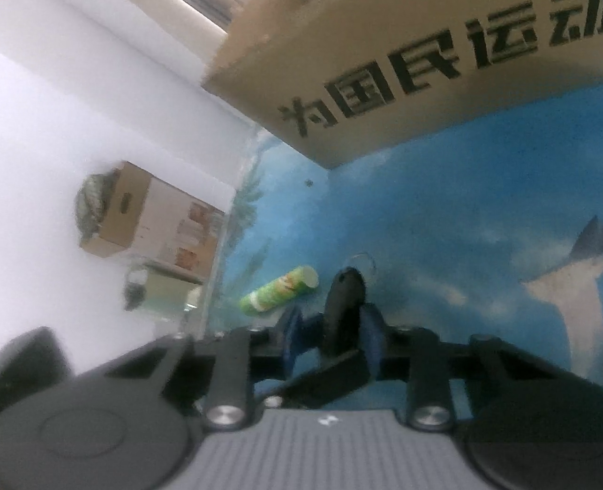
i need the depth for the green glue stick at (279, 296)
(Unit: centimeters)
22.1

What is the depth value of the small carton at (136, 216) in centimeters?
120.3

Distance of the small carton at (136, 216) relative to the green glue stick at (279, 296) in centimeters?
116.3

Work out how far the spot at pixel (442, 168) is from the camera's viewpoint. (Unit: centimeters)
17.9

Say whether the open cardboard box at (464, 52) sits closer to the lens than the spot at pixel (241, 312) does. (yes/no)
yes

What's the z-distance of the spot at pixel (396, 283) from the camera in centimeters?
17.6

i need the depth for the spot at pixel (202, 273)
(Unit: centimeters)
140.0

What's the as-the-crow-flies distance from the open cardboard box at (464, 52) to the spot at pixel (241, 312) in centimeters?
23.3

